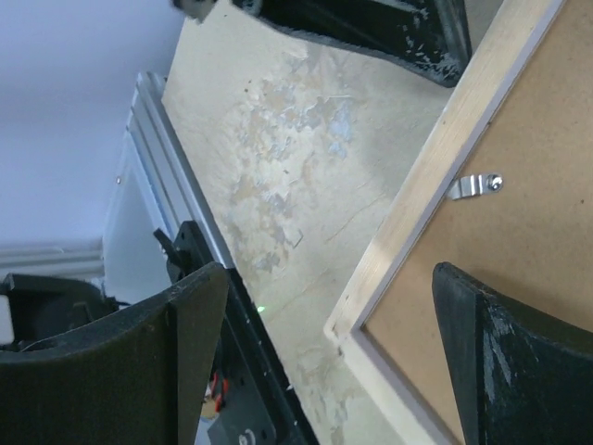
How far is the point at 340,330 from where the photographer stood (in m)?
0.199

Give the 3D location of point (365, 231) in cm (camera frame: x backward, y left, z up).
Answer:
(-21.0, -3.7, -0.5)

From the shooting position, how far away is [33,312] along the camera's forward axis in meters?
0.241

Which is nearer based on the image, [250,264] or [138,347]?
[138,347]

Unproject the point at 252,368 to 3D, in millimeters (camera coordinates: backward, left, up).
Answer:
(-288, 31, -104)

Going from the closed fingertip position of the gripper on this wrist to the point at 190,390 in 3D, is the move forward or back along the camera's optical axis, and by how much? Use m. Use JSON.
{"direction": "back", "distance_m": 0.035}

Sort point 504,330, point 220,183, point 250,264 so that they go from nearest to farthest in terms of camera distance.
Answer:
point 504,330 → point 250,264 → point 220,183

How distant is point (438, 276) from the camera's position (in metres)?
0.139

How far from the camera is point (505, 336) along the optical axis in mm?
83

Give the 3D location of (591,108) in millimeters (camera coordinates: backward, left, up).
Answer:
(-117, -92, 36)

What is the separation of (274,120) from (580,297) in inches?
8.03

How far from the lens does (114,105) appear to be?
1.546ft

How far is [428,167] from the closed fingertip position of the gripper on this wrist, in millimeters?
57

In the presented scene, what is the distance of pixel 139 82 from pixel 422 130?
381 millimetres

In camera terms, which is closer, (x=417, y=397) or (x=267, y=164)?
(x=417, y=397)

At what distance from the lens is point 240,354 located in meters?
0.294

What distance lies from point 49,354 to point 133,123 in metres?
0.460

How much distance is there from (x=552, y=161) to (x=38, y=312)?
0.888ft

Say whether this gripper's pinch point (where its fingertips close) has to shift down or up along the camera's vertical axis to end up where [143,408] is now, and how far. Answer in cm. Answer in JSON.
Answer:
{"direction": "down", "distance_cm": 2.1}

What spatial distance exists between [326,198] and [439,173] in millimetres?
90

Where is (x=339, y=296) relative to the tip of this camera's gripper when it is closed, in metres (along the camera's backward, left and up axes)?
(-0.079, -0.012, -0.024)

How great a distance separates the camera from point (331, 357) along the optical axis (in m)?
0.235

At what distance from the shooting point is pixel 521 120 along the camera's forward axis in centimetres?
13.4

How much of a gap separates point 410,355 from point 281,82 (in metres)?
0.184

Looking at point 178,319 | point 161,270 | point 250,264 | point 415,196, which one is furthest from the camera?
point 161,270

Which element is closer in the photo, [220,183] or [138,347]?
[138,347]

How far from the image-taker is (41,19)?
1.240ft
